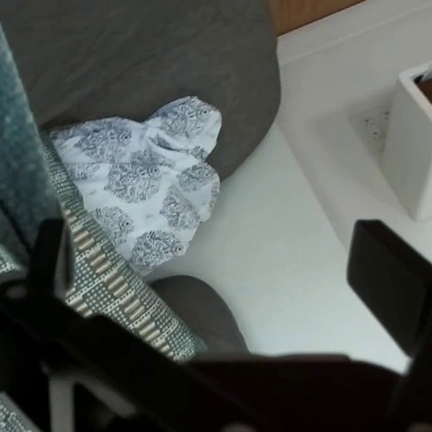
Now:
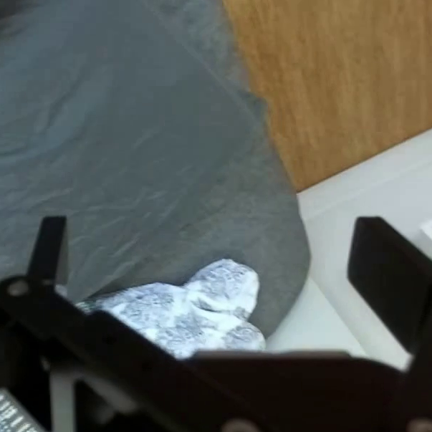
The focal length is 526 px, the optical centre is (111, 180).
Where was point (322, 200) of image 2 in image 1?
[303, 45]
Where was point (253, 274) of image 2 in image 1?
[217, 113]
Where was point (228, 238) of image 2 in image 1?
[194, 72]
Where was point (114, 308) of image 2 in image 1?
[69, 140]
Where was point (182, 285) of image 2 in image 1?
[142, 121]
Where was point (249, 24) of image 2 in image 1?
out of view
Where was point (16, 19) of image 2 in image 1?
out of view
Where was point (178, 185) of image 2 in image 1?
[142, 4]
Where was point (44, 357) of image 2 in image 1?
on the gripper
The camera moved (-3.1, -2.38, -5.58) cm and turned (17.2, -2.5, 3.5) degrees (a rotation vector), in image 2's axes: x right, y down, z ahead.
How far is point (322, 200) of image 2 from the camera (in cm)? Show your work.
In image 1: (303, 45)
Lens distortion: small
With the camera's turn undone = (303, 45) rotated by (-17.2, 2.5, -3.5) degrees = (319, 193)
Shift in y = 193 - 200 = -7 px, too small to triangulate
Depth by eye ≈ 145.0 cm
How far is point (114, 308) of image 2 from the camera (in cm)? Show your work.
In image 1: (69, 140)
Lens distortion: small
With the camera's turn undone = (69, 140) rotated by (-17.2, 2.5, -3.5) degrees = (94, 302)
Shift in x = 94 - 114 = -20 px
Pixels from centre = 94 - 111 = -17 px
Depth = (focal length × move right - pixels from centre × move ahead) / shift = (526 × (-3.1) - (-17) × (-5.58)) / (-20) = (-1630.6 - 94.86) / (-20) = -1725.46 / (-20) = 86.3 cm
